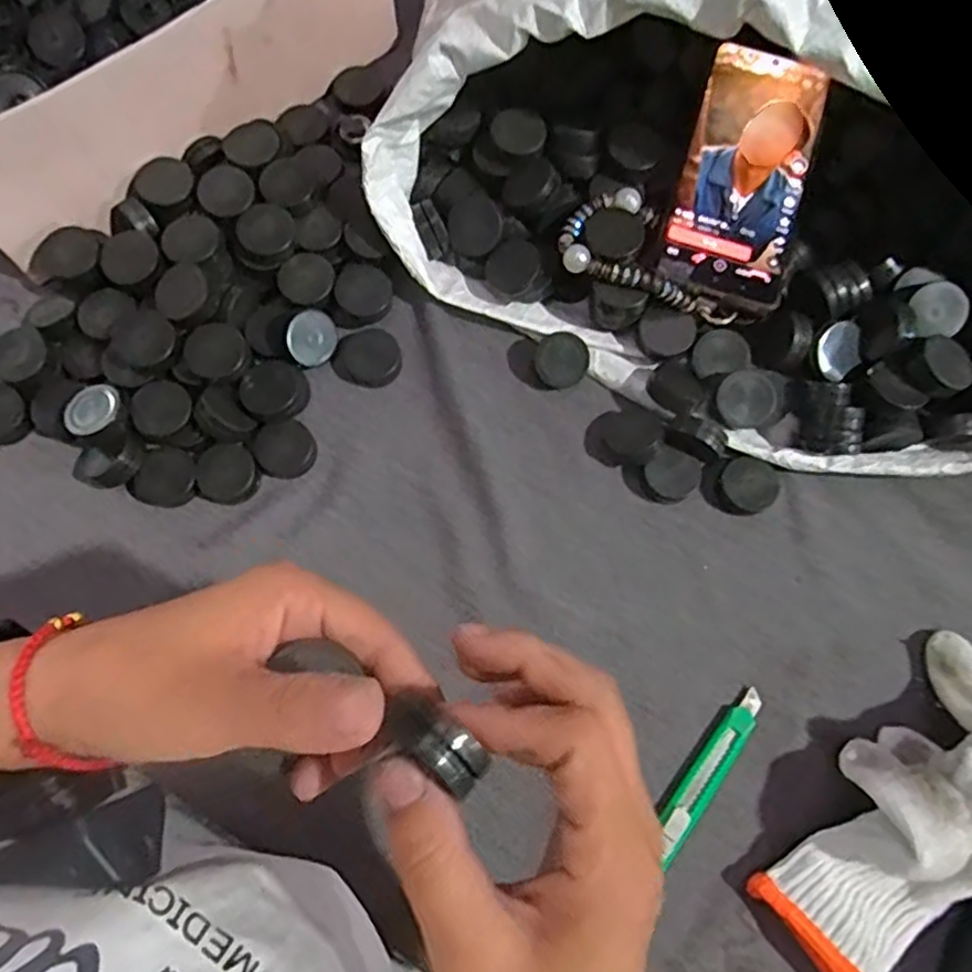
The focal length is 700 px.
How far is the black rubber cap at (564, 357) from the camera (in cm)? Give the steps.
Edges: (561, 331), (561, 390)
Actual span across the view ≈ 3.5 cm
Apparent span = 390 − 331 = 59 px
Depth = focal length × actual span / apparent span = 700 × 3.5 / 59 = 41.5 cm
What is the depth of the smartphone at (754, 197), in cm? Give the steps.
Edges: (785, 57), (722, 312)
Actual span across the view ≈ 15.4 cm
Apparent span = √((785 − 722)² + (312 − 57)²) = 263 px
Depth = focal length × actual span / apparent span = 700 × 15.4 / 263 = 41.0 cm
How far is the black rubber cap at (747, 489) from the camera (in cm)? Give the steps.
Edges: (714, 487), (781, 487)
Actual span across the view ≈ 3.9 cm
Apparent span = 781 − 714 = 67 px
Depth = focal length × actual span / apparent span = 700 × 3.9 / 67 = 40.7 cm
